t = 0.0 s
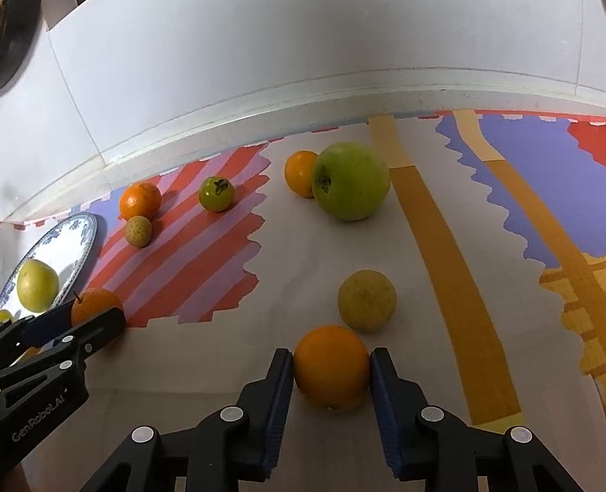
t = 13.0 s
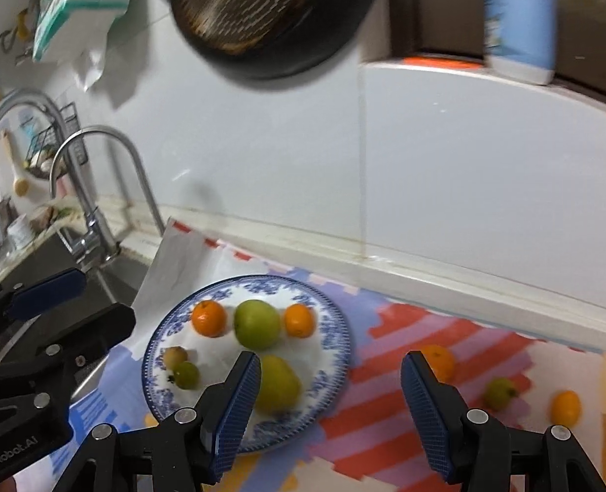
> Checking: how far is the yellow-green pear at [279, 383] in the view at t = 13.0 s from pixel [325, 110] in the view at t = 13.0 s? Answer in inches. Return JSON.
{"estimate_in": 9.1}
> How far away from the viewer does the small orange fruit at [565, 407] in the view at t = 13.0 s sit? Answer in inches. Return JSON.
{"estimate_in": 6.0}
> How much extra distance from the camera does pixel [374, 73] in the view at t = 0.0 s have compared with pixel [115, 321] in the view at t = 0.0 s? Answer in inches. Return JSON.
{"estimate_in": 3.6}
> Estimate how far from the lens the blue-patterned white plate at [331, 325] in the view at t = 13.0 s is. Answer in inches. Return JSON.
{"estimate_in": 11.4}
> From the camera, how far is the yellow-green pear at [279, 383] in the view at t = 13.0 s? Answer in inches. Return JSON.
{"estimate_in": 8.3}
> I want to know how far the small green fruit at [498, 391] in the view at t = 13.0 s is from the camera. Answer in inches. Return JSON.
{"estimate_in": 7.4}
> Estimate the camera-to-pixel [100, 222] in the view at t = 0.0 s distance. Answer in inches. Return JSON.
{"estimate_in": 11.0}
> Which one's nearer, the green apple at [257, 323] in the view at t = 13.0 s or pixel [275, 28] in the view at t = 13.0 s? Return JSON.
{"estimate": "pixel [275, 28] in the view at t = 13.0 s"}
